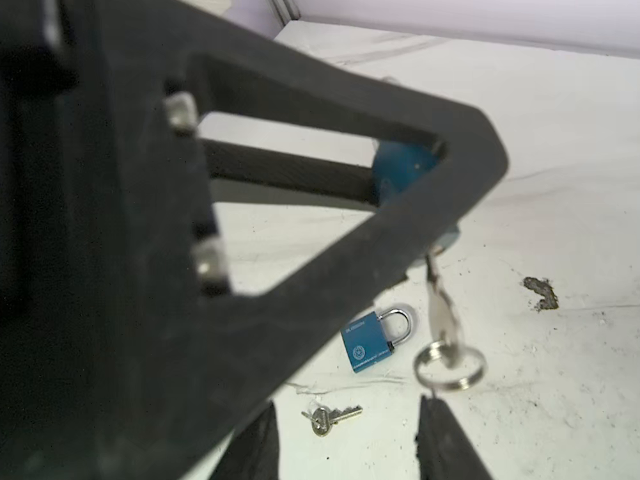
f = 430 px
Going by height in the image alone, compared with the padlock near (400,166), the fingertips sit lower.
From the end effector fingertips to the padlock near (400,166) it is 5.4 cm.
